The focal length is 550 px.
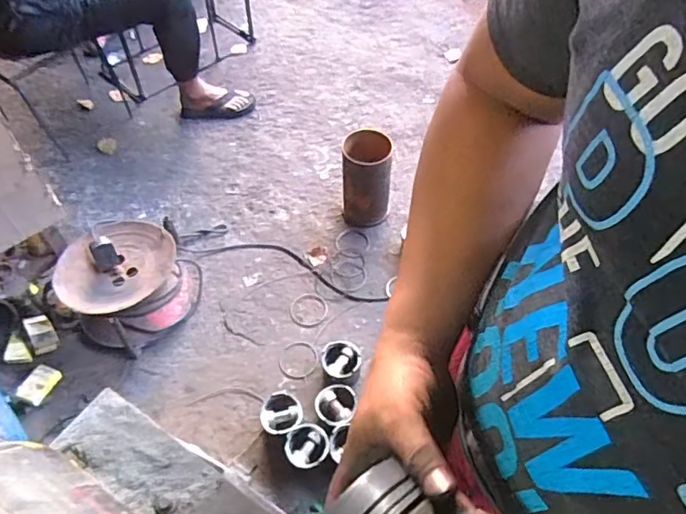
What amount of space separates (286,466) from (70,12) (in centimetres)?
132.8

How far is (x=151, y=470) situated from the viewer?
1.611 feet

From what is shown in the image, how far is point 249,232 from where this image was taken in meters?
1.672

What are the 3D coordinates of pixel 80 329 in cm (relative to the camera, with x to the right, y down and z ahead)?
(-70.0, 19.2, 149.5)

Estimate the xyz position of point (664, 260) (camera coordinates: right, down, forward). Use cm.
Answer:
(12.3, 0.1, 20.6)

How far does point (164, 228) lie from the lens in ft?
4.806

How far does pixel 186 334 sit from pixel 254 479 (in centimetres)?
43.0

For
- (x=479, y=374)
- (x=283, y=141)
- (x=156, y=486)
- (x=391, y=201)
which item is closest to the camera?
(x=479, y=374)

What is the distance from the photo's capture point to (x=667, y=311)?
0.207 meters

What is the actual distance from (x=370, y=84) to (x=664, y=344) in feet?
6.447

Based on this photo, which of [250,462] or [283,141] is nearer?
[250,462]

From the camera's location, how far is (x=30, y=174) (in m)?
1.209

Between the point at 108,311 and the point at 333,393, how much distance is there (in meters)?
0.566

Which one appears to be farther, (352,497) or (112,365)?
(112,365)

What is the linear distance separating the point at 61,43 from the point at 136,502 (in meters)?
1.421

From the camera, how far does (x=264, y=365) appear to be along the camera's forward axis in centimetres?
142.0

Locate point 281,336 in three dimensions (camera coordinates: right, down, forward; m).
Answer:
(-0.163, 0.211, 1.466)

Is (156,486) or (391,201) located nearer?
(156,486)

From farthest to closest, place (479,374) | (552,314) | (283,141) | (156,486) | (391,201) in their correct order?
(283,141), (391,201), (156,486), (479,374), (552,314)

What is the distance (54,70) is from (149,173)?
60.2 cm

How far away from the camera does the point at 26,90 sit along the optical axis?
6.475 feet

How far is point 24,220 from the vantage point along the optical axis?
1267mm

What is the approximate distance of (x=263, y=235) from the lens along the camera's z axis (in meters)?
1.666
